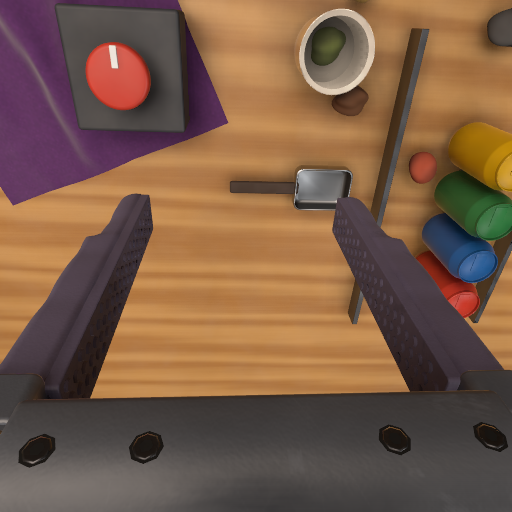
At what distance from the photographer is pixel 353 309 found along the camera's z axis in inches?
23.12

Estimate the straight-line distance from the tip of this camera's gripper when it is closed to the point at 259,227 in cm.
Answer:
35.7

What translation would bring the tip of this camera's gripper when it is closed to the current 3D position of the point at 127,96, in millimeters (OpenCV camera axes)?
(-113, -128, 180)

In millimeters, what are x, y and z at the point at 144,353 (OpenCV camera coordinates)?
(-189, 165, 639)

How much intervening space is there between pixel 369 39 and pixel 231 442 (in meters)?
0.403

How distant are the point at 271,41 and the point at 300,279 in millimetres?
321

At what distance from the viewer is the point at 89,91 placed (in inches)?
14.56

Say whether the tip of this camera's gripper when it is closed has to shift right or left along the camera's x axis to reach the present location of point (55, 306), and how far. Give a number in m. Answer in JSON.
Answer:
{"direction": "left", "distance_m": 0.046}

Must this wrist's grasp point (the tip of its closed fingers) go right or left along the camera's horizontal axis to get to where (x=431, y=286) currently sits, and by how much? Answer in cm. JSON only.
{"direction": "right", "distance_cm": 5.6}

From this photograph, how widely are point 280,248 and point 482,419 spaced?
1.590 ft

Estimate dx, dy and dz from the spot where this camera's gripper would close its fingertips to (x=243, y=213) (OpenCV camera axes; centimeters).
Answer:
(-1.2, -3.9, 34.4)

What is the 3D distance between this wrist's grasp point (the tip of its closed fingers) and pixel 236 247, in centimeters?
37.2

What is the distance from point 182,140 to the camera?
453 millimetres

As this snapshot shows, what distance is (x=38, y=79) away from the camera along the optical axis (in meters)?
0.407

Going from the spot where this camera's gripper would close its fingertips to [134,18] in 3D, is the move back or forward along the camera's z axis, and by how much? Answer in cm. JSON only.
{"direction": "forward", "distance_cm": 17.3}

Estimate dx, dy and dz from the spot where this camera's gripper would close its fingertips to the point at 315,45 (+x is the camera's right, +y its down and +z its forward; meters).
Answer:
(0.066, -0.196, 0.218)

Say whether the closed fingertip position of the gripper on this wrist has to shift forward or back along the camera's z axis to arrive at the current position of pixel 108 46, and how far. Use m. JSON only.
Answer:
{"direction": "forward", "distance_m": 0.158}

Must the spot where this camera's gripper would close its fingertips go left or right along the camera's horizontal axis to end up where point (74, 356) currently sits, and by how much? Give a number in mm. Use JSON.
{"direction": "left", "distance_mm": 35}

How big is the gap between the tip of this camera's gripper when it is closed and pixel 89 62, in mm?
264

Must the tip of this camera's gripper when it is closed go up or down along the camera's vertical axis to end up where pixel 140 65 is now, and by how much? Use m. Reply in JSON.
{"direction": "up", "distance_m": 0.150}
